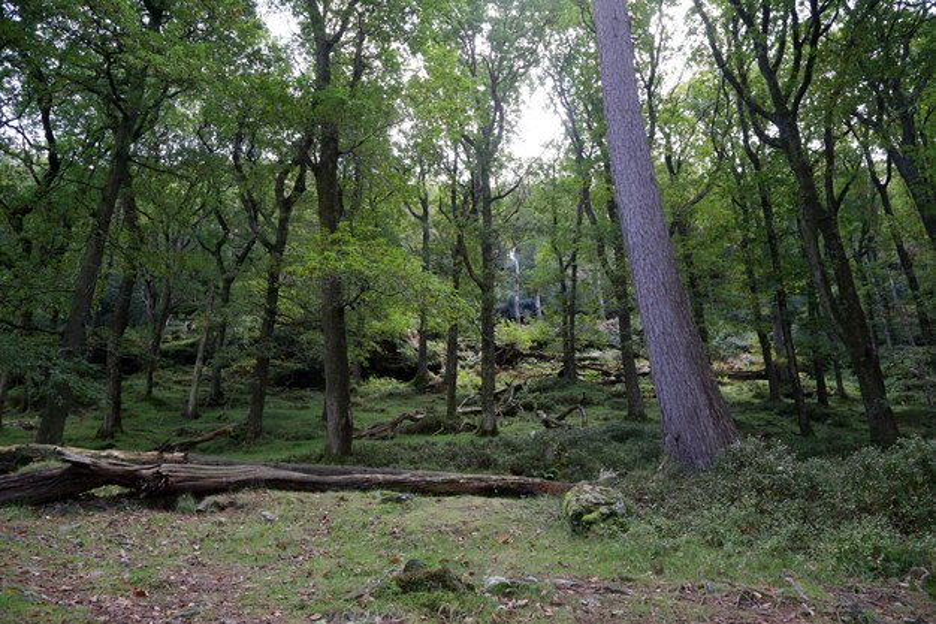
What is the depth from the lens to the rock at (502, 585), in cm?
436.7
